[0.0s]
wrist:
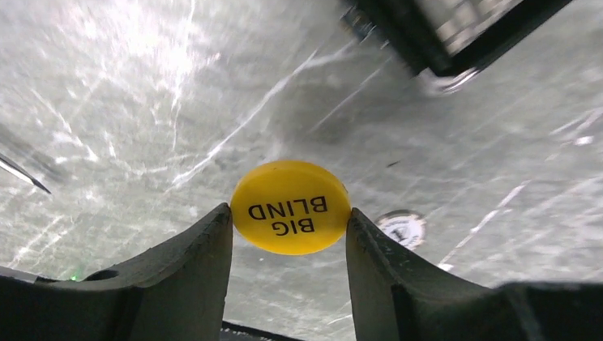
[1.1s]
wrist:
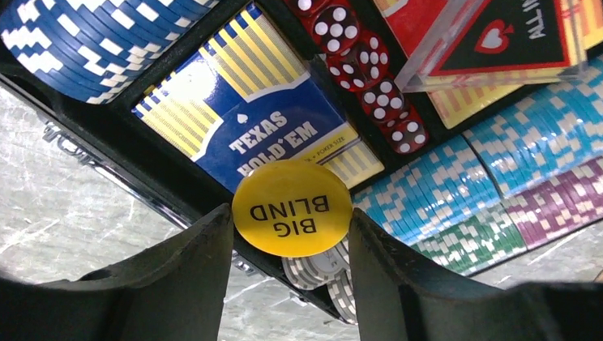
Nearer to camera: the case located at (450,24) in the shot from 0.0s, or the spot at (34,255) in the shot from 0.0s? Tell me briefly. Closer: the case located at (450,24) in the shot from 0.0s
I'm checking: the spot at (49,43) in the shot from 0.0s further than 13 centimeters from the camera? Yes.
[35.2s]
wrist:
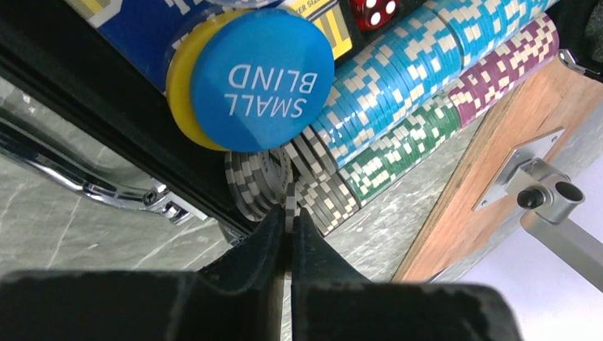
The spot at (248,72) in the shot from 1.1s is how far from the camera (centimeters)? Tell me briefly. Roughly 13.1 centimeters from the viewpoint.
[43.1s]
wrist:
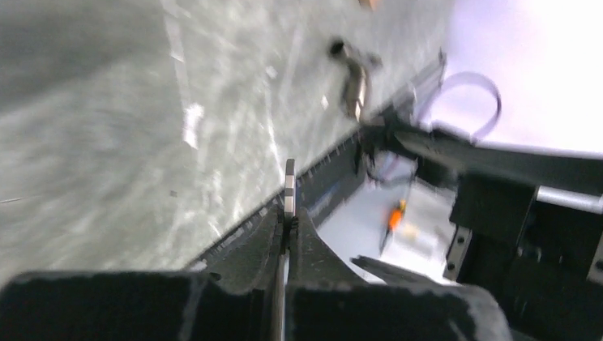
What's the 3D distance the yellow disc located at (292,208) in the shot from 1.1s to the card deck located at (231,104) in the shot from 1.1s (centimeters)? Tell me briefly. Just about 4.8 centimeters.
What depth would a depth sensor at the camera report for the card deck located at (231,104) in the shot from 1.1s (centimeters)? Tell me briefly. Depth: 13.9 centimeters.
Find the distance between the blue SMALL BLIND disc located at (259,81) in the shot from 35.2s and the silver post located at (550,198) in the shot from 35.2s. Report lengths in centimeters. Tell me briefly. Looks like 37.8 centimeters.
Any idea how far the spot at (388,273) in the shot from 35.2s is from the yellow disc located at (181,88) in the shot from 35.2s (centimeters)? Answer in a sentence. It comes to 42.1 centimeters.
